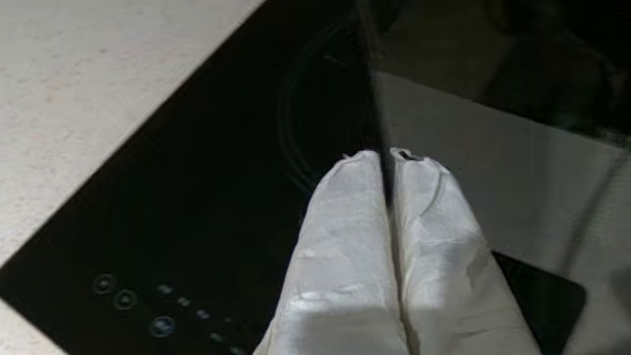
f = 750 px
camera depth of point column 134, row 61 (millimeters): 536
depth to point column 190, row 150 (millimeters): 472
Euclidean point column 190, row 150–point column 286, row 210 (millimeters): 85
point column 256, row 134 or point column 111, row 31 farther away: point column 111, row 31
